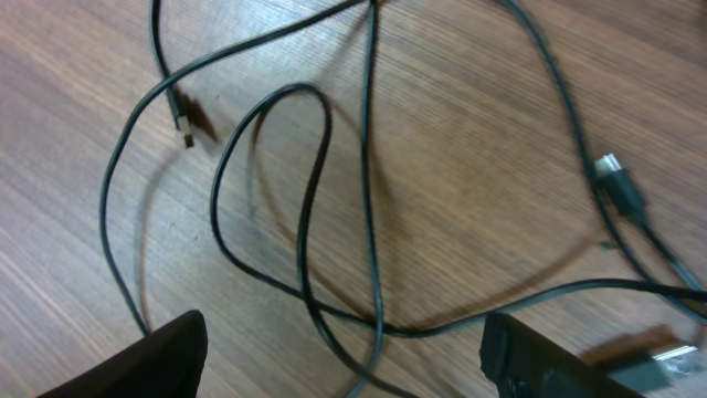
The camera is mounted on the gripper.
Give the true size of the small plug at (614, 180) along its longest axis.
About 30 mm, I think.
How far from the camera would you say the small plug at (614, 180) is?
The camera is 138 mm from the small plug at (614, 180).
